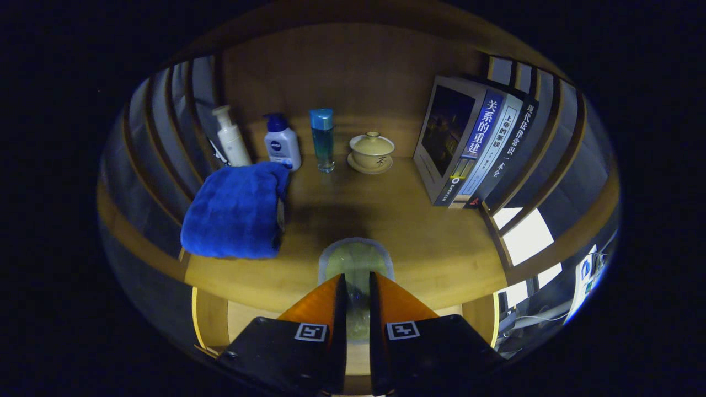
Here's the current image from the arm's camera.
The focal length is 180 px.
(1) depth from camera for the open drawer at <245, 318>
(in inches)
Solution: 9.4
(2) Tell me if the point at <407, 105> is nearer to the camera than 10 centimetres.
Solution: Nope
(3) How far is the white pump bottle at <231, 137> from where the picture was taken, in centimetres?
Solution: 25.6
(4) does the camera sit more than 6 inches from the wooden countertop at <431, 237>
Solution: Yep
